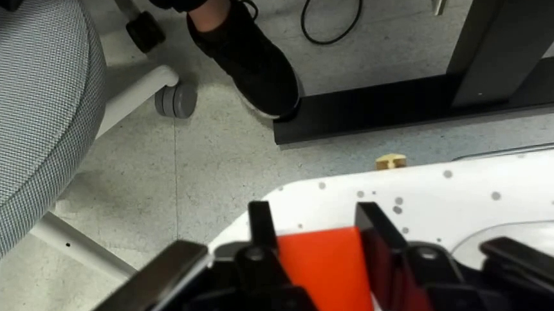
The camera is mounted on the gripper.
(1) closer to camera: the spot at (441, 8) or the orange block near (327, 277)?
(A) the spot at (441, 8)
(B) the orange block near (327, 277)
Solution: (B) the orange block near (327, 277)
(2) closer to camera: the spot at (348, 2) or the spot at (358, 303)?
(A) the spot at (348, 2)
(B) the spot at (358, 303)
Solution: (B) the spot at (358, 303)
(3) closer to camera: the spot at (380, 133) or the spot at (75, 117)?
(A) the spot at (75, 117)
(B) the spot at (380, 133)
Solution: (A) the spot at (75, 117)
